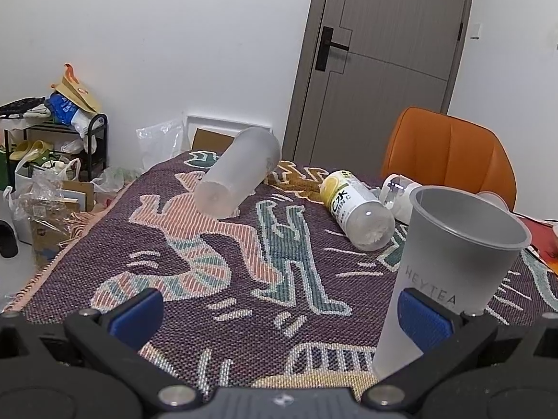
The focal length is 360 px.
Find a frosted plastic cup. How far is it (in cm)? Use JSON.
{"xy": [252, 154], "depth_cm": 51.9}
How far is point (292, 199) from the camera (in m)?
0.54
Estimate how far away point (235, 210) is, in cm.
46.5
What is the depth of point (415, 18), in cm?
162.4
